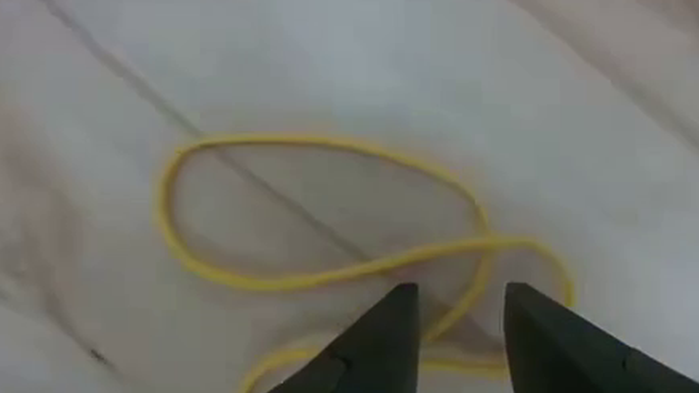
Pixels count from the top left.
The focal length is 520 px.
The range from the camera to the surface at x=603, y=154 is 10.8 cm.
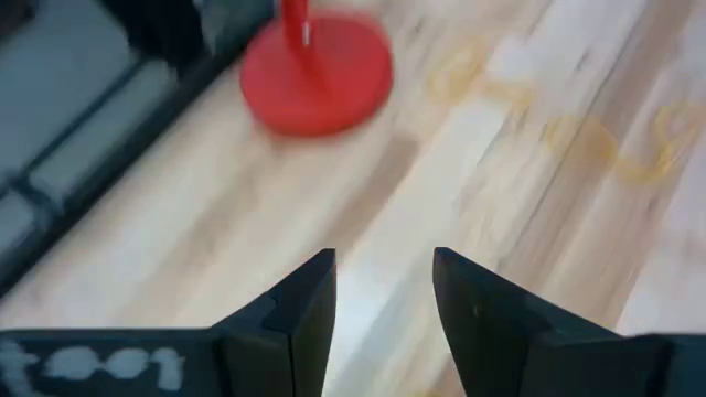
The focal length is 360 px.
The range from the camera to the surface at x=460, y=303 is 8.5 cm.
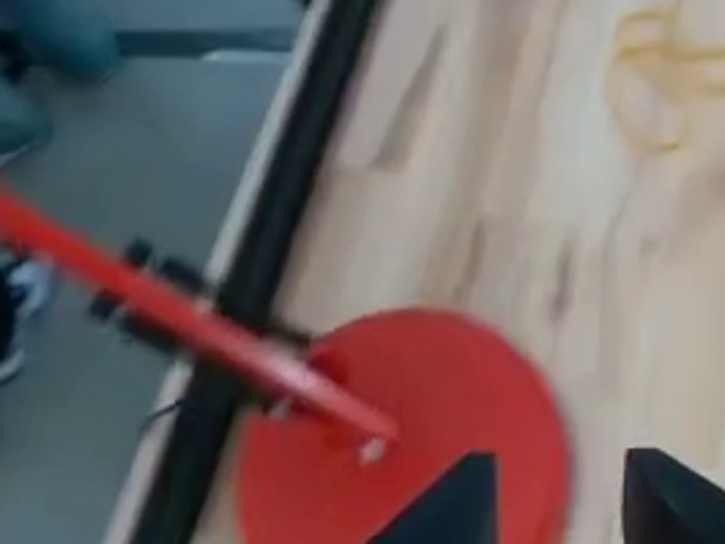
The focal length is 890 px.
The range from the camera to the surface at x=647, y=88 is 43.8 cm.
